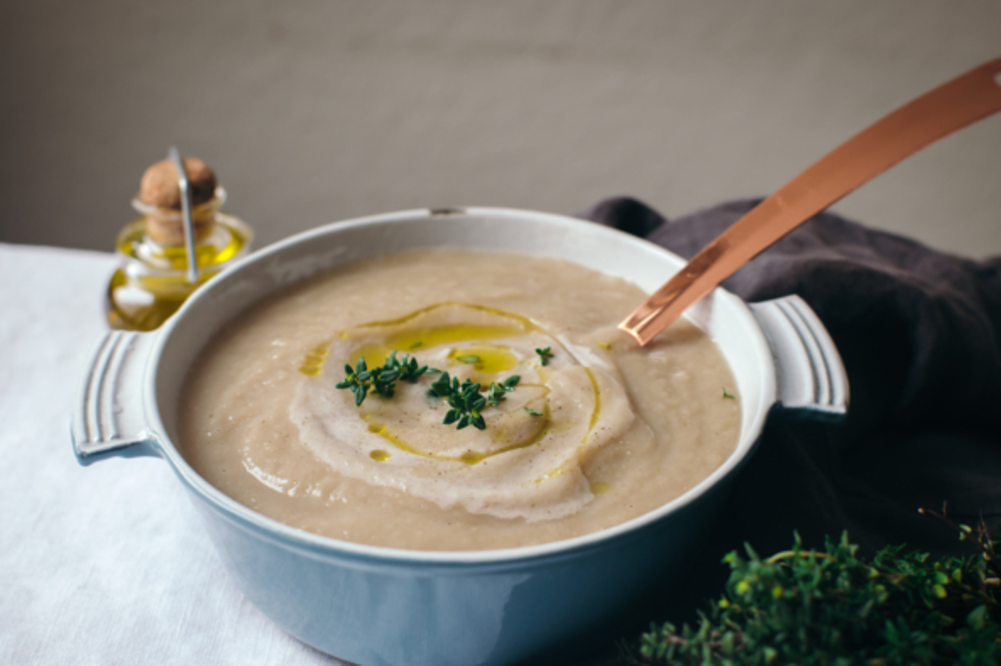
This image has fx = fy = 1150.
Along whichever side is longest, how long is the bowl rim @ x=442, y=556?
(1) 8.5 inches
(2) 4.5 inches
1
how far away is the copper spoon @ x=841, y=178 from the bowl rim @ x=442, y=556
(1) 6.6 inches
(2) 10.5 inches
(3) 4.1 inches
2
